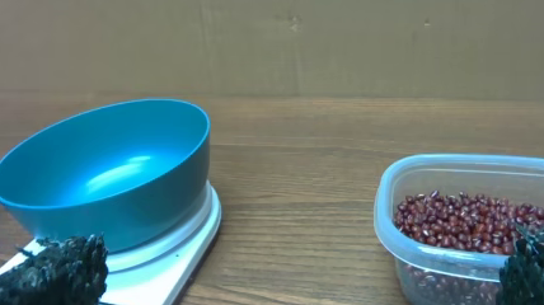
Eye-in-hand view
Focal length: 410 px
[request] If the camera pans left, will the white scale at [153, 268] drift toward the middle of the frame?
[reply] yes
[request] After flipping this image so top swaps with bottom, is the deep blue bowl at [104, 174] on the left or right?
[reply] left
[request] Would the deep blue bowl at [104, 174] have to move leftward in the picture to reach its centre?
[reply] no
